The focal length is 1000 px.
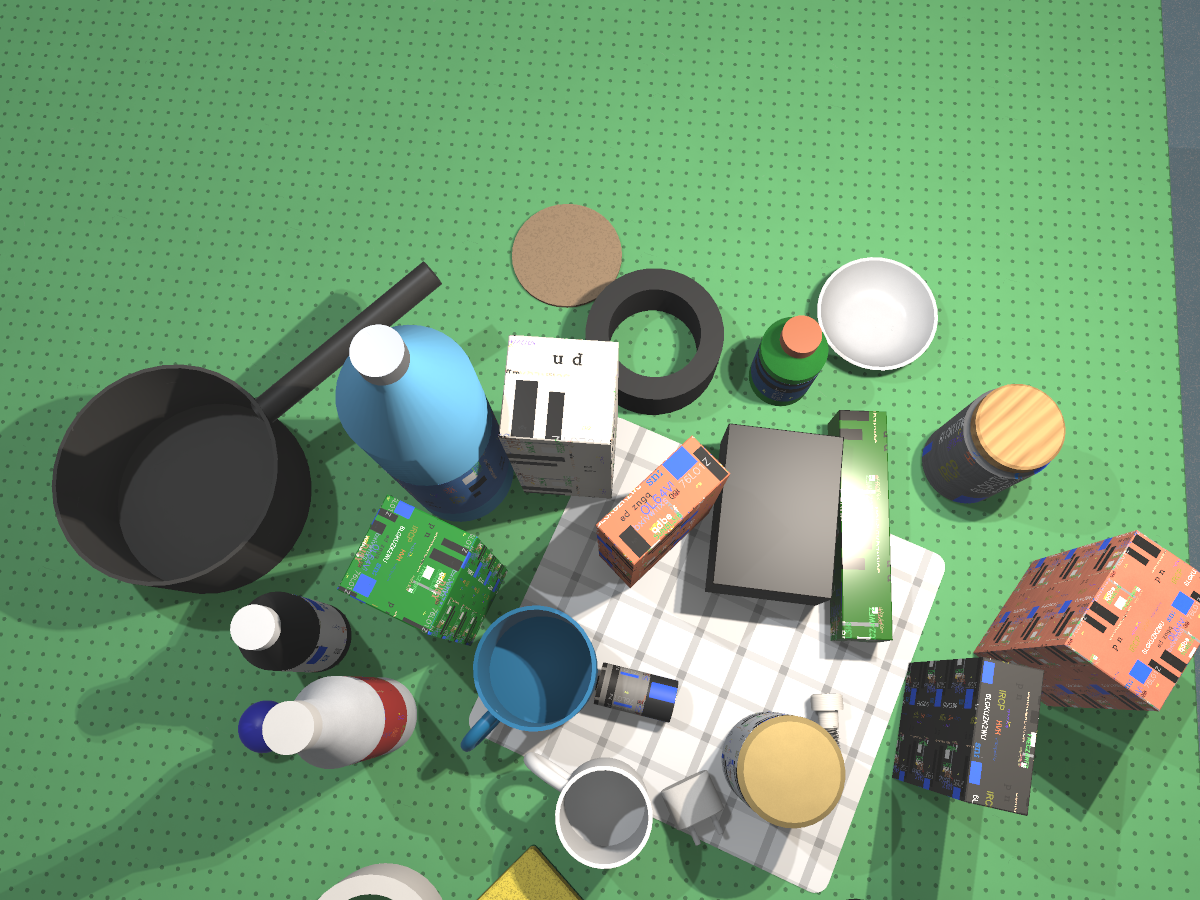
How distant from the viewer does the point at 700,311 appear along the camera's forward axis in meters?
0.825

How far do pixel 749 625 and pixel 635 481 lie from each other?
0.150 metres

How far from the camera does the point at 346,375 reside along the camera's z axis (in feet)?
1.960

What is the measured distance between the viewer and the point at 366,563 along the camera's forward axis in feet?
2.088

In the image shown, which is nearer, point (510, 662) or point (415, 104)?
point (510, 662)

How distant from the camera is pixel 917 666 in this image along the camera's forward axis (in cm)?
77.7

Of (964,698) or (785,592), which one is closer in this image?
(964,698)

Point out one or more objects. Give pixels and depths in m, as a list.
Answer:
- box (660, 511): 0.669 m

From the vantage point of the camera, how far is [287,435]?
814 mm

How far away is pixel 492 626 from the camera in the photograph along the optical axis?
738mm

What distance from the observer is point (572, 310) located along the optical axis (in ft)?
2.879

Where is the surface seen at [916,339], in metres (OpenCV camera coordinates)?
(0.269, -0.094, 0.852)

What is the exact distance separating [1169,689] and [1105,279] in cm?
39.6

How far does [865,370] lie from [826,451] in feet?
0.397

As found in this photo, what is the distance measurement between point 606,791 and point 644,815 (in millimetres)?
36

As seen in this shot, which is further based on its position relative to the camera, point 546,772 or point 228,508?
point 228,508

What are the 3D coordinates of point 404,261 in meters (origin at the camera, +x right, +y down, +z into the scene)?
(-0.174, -0.168, 0.890)

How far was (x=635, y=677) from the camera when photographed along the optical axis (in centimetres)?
77.6
